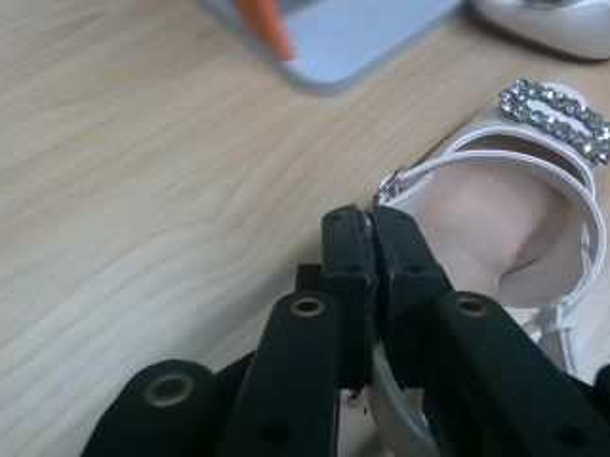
[request] what depth is the white shoe at (532,219) at
No need to be exact. Say it as you would aloud.
[reply] eighteen centimetres
[request] What's the spatial distance between the white shoe at (532,219) and point (304,242)? No need to be exact. Say it as you would aloud.
[reply] ten centimetres
[request] Estimate the camera's range to point (355,271). No need to be exact. Say it as you would aloud.
[reply] nine centimetres
[request] Please report how much more distance separates the camera from point (305,63) than from point (304,242). No need to be exact. Say it as you would aloud.
[reply] four centimetres
[request] How far off is point (16,351) from whoever took this picture? No need to be exact. Say it as you would aloud.
[reply] seventeen centimetres
[request] What distance is point (498,248) from the camera at? No need to be exact. Say it as you would aloud.
[reply] eighteen centimetres
